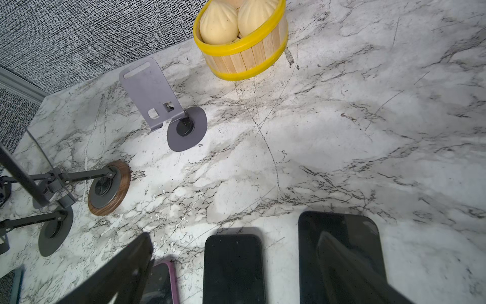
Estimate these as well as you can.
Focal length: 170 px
Before approaching the phone at pixel (233, 281), the arm must first move 0.004 metres to the left and 0.120 metres down.
Along the tool axis, the phone at pixel (233, 281) sits beyond the tool tip by 0.044 metres.
